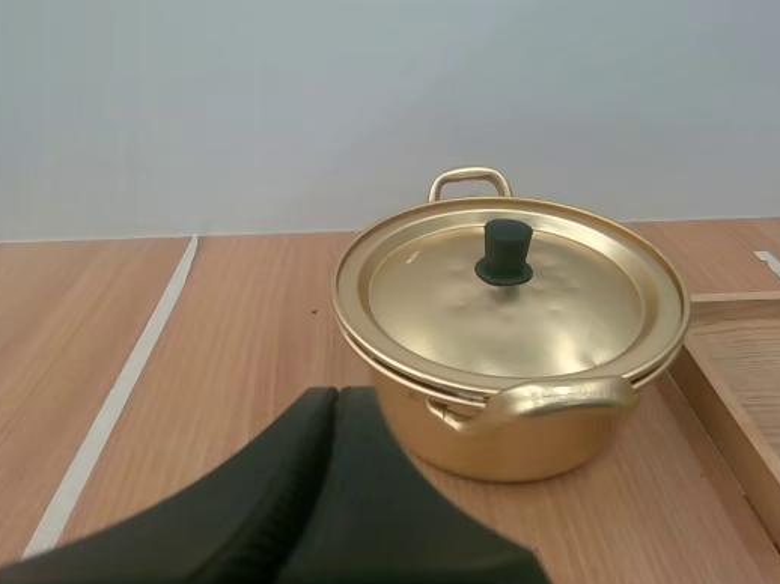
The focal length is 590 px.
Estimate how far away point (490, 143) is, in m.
0.46
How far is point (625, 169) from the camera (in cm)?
48.1
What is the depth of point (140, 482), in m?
0.28
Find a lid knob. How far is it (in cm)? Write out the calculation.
Pixel: (500, 268)
Opposite edges: (504, 219), (504, 285)
Size in pixels = 285 - 219 = 66 px
Physical size ≈ 3.1 cm
Distance from the camera = focal length * physical size / size in pixels = 590 * 3.1 / 66 = 27.7 cm
